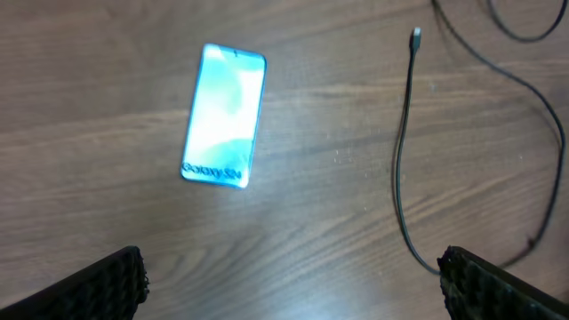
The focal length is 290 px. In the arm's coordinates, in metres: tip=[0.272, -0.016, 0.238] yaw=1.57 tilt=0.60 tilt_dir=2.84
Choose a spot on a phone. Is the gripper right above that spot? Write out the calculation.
Phone: at (229, 84)
Going straight down, the gripper lands at: (242, 212)
Offset right in the image: about -0.019 m
Offset up in the image: about 0.146 m
Image right, in the arm's axes = (cos(yaw), sin(yaw)) = (cos(1.57), sin(1.57)) = (0.001, 1.000)
Image up, in the arm's axes = (-sin(yaw), cos(yaw)) = (-1.000, 0.001)
Move = offset right * image right + offset up * image up = -0.019 * (0.001, 1.000) + 0.146 * (-1.000, 0.001) = (-0.146, -0.019) m
Goal = tip + move = (0.272, -0.016) + (-0.146, -0.019) = (0.126, -0.035) m
Length of the move = sqrt((-0.146)^2 + (-0.019)^2) = 0.147 m
Lined up (within 0.02 m)? 0.147 >= 0.02, so no
